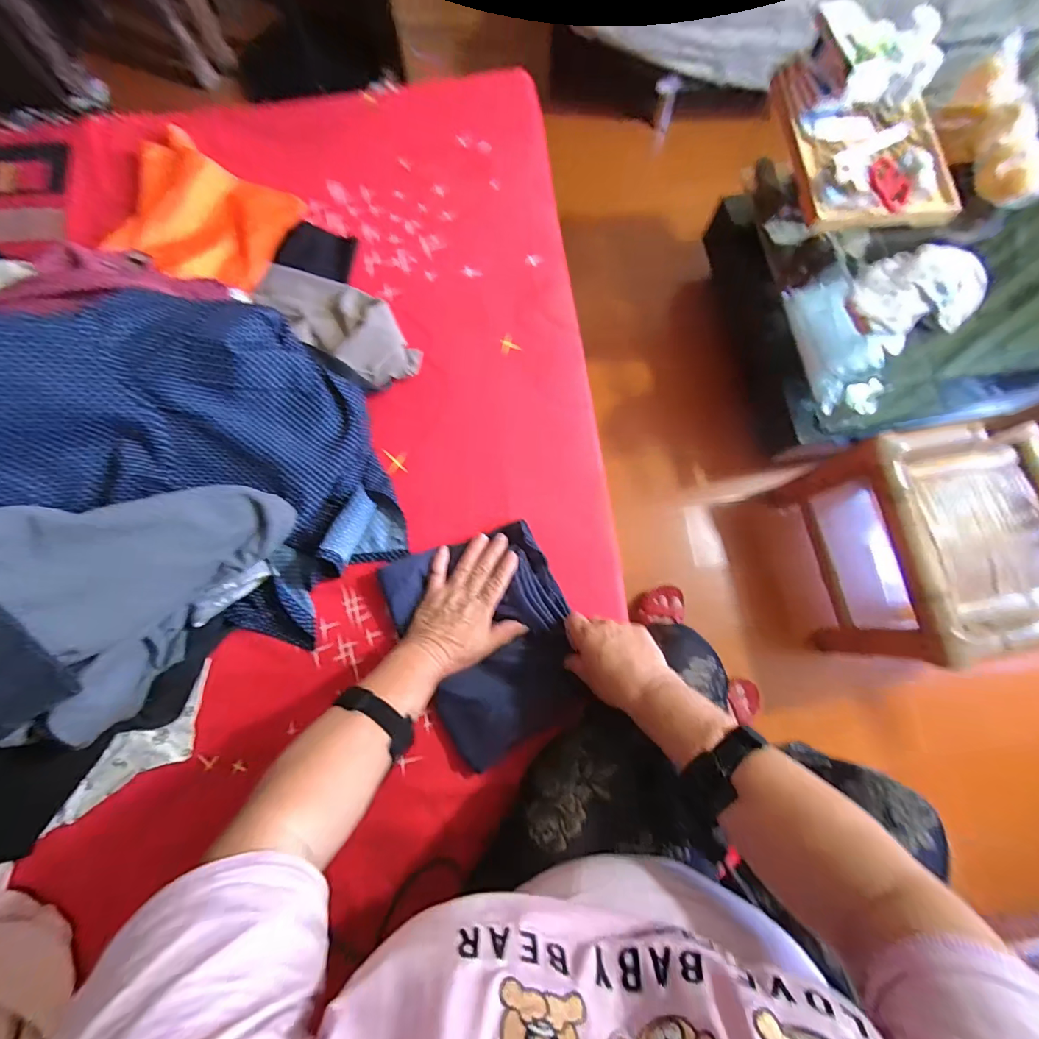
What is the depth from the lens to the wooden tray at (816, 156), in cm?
72.1
